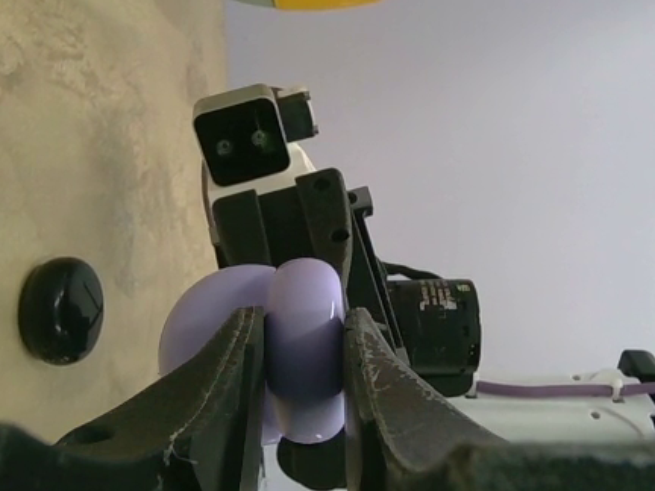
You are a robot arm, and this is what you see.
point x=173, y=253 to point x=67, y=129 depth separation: 17.6 centimeters
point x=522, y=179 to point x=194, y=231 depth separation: 20.5 centimeters
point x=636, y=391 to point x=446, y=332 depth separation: 5.1 centimeters
